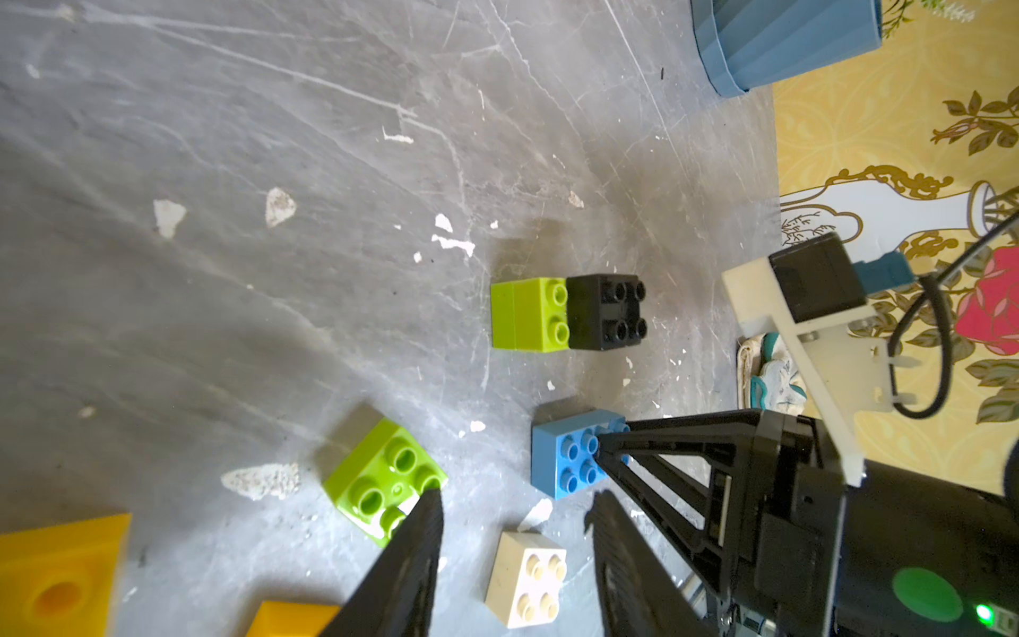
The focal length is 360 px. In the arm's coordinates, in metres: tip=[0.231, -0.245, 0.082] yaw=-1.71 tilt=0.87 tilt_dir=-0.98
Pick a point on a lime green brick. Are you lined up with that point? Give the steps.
Lime green brick: at (387, 472)
Going straight down, the gripper lands at: (419, 458)
Offset right in the picture ~ -0.012 m
Offset up in the picture ~ -0.003 m
Picture right, in the arm's axes = (cos(yaw), sin(yaw)) = (cos(-1.71), sin(-1.71)) = (-0.139, -0.990)
Picture up, in the arm's axes = (-sin(yaw), cos(yaw)) = (0.990, -0.139)
Move = offset right * picture right + offset up * picture up = -0.012 * (-0.139, -0.990) + (-0.003) * (0.990, -0.139) = (-0.001, 0.012) m
New position = tip + move = (0.231, -0.245) + (-0.001, 0.012) = (0.230, -0.233) m
Length of the move = sqrt((-0.001)**2 + 0.012**2) = 0.012 m
Lined up (within 0.02 m)? 0.012 < 0.02, so yes
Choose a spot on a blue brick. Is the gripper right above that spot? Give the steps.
Blue brick: at (564, 443)
Going straight down, the gripper lands at: (419, 458)
Offset right in the picture ~ 0.083 m
Offset up in the picture ~ -0.011 m (measured in the arm's xy plane; from this camera angle, the point appears above the landing spot)
Picture right, in the arm's axes = (cos(yaw), sin(yaw)) = (cos(-1.71), sin(-1.71)) = (-0.139, -0.990)
Picture up, in the arm's axes = (-sin(yaw), cos(yaw)) = (0.990, -0.139)
Move = offset right * picture right + offset up * picture up = 0.083 * (-0.139, -0.990) + (-0.011) * (0.990, -0.139) = (-0.022, -0.081) m
New position = tip + move = (0.231, -0.245) + (-0.022, -0.081) = (0.209, -0.326) m
Length of the move = sqrt((-0.022)**2 + (-0.081)**2) = 0.084 m
Lined up (within 0.02 m)? 0.084 >= 0.02, so no
